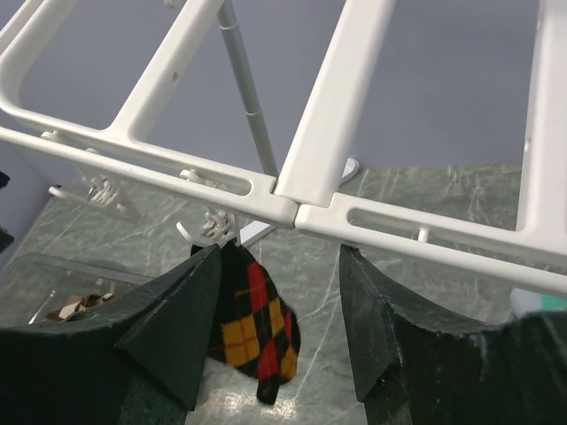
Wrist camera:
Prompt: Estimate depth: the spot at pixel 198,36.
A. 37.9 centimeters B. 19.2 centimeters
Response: B

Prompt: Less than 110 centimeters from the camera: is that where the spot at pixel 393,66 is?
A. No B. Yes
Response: B

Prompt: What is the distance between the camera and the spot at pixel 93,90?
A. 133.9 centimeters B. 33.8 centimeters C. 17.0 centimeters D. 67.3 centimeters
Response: D

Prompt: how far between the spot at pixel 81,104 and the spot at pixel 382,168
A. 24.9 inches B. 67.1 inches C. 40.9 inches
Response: A

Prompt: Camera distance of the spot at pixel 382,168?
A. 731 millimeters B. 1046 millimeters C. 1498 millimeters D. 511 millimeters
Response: A

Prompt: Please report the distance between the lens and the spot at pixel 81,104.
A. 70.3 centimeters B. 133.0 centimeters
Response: A

